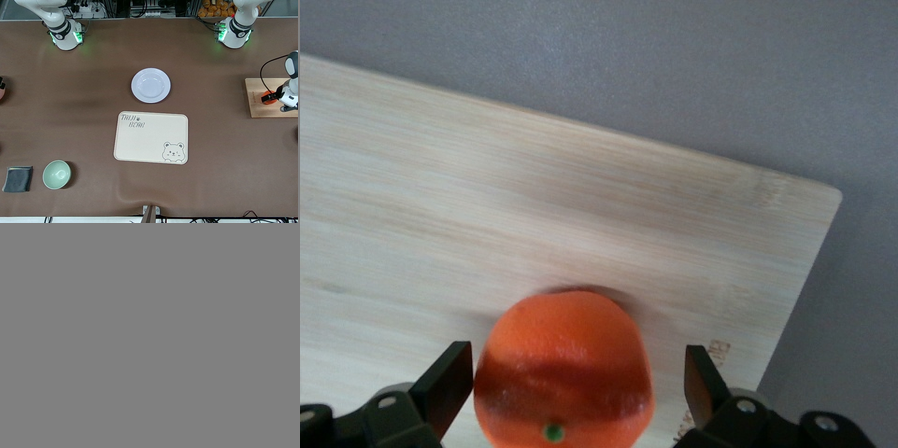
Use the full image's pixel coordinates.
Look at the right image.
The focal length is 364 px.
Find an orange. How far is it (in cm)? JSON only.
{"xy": [562, 346], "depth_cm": 13.3}
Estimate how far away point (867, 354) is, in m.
0.191
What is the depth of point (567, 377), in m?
0.129
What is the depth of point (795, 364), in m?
0.195
